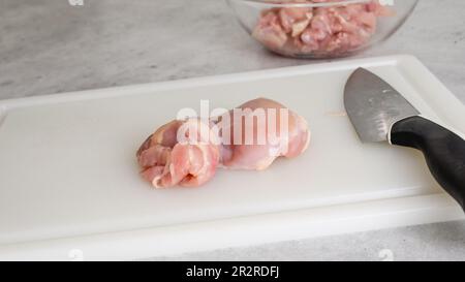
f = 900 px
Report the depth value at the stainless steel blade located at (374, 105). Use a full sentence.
From where the picture was taken, the stainless steel blade located at (374, 105) is about 94.0 cm away.

